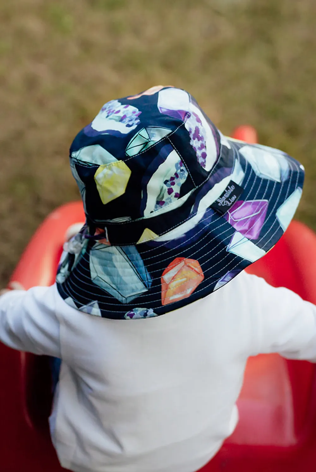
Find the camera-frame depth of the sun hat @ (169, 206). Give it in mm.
706
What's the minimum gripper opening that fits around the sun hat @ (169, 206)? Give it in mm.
269
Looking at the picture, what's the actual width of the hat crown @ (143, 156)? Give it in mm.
155
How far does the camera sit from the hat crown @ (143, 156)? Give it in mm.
678
